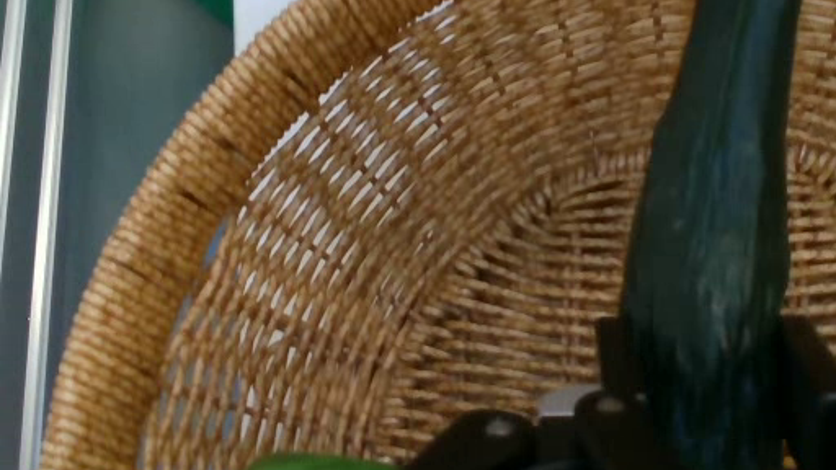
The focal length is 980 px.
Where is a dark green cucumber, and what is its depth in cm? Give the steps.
Pixel: (720, 253)
Edge pixels: (645, 177), (785, 184)
Size in pixels = sqrt((785 - 645)**2 + (184 - 177)**2) = 140 px
True size ~ 2.5 cm
Distance = focal length * true size / size in pixels = 980 * 2.5 / 140 = 17.5 cm
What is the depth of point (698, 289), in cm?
17.1
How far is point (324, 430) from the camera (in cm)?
26.1
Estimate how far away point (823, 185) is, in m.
0.254
